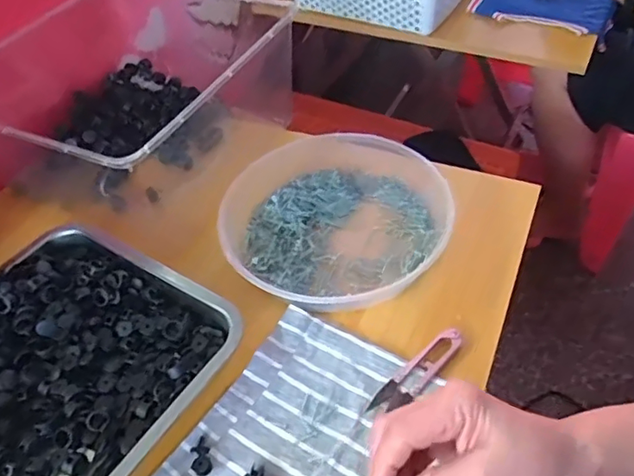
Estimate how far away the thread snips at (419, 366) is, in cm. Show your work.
Endpoints: (367, 413), (457, 330)
Actual size ≈ 10.1 cm
Size in the image = √((457 - 367)² + (413 - 330)²) = 122 px
Focal length ≈ 550 px
Distance = focal length × actual size / size in the image = 550 × 10.1 / 122 = 45.5 cm
